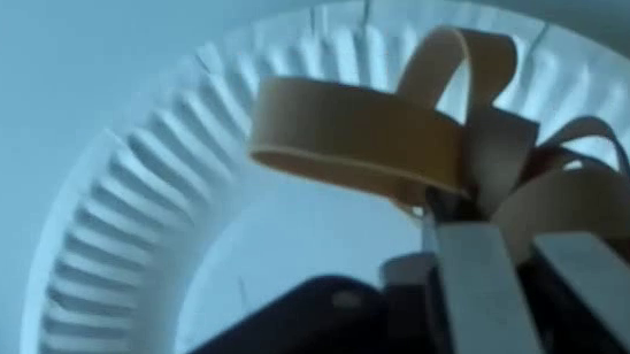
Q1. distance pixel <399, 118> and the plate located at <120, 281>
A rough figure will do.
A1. 5 inches

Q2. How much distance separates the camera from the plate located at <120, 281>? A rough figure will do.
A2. 10 inches

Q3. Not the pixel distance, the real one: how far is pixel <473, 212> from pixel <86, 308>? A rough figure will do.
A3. 6 inches

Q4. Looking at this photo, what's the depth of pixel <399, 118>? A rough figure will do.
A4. 6 inches

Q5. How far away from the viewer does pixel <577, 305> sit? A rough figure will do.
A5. 5 inches

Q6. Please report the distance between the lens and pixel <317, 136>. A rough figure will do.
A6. 6 inches

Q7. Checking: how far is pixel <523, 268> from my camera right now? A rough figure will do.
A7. 5 inches

